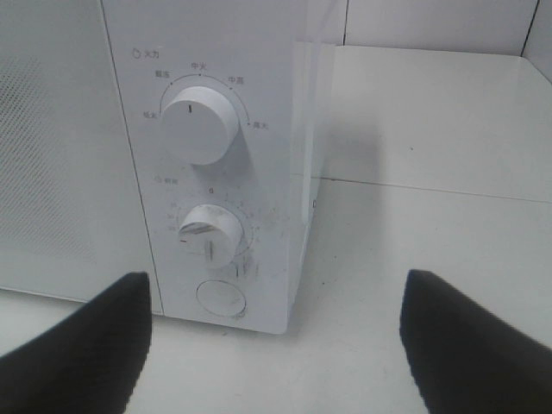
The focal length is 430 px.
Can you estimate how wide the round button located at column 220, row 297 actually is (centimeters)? I'd estimate 4 centimeters.
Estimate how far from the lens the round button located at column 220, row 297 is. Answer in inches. 12 inches or so.
